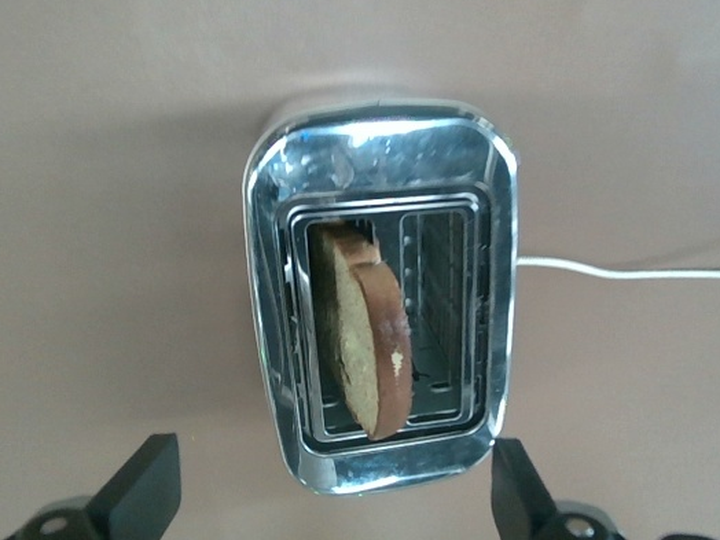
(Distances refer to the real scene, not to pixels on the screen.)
Query: Compute the norm of the vector from point column 121, row 58 to point column 575, row 48. Spell it out.
Result: Thirty-seven centimetres
Query: Compute the norm of the vector from point column 201, row 504 to point column 282, row 348. Spell it out.
Result: Thirty-four centimetres
Query: Compute the norm of the vector from point column 384, row 199 to point column 184, row 44. Spell it out.
Result: Twenty-four centimetres
Query: Give me the range from the camera to point column 201, row 504. Spell it out.
Result: Fifty-six centimetres
Query: Report the depth value at point column 184, row 44. Spell it out.
Result: Forty-one centimetres
Query: Compare the depth of point column 575, row 48 and point column 384, row 199; which is closer to the camera?
Result: Point column 384, row 199
Query: depth of point column 587, row 353
Spell it out.
Result: Fifty-six centimetres
